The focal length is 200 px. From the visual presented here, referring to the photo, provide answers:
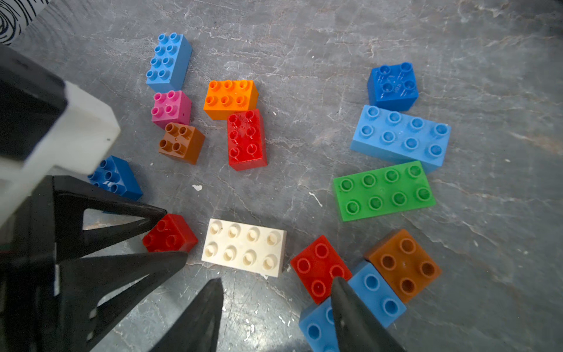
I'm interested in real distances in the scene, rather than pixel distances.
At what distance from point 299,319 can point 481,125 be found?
206mm

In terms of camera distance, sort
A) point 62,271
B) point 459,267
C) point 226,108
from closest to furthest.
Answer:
1. point 62,271
2. point 459,267
3. point 226,108

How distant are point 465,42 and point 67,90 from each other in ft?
0.950

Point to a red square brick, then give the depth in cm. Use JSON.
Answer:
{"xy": [317, 261], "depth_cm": 14.2}

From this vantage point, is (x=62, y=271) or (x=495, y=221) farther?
(x=495, y=221)

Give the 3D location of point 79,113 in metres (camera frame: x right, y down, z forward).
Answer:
(-0.080, -0.024, 0.080)

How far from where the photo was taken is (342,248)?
15.8 cm

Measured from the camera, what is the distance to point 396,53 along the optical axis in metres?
0.192

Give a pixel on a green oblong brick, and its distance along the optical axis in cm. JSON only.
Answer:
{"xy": [383, 189], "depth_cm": 14.4}

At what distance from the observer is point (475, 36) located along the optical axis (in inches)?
7.11

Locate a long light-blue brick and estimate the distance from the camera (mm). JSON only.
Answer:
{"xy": [402, 137], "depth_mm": 151}

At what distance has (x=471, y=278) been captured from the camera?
136mm

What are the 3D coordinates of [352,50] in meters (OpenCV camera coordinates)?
(0.079, -0.119, 0.203)

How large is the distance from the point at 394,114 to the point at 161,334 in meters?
0.256

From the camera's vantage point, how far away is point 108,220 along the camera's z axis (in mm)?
209

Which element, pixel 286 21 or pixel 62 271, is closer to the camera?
pixel 62 271

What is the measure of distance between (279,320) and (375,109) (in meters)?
0.173

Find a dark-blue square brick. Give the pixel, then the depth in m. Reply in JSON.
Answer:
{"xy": [393, 85], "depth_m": 0.159}

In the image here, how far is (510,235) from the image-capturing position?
138 mm

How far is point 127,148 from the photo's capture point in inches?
9.03

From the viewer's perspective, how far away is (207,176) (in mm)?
199
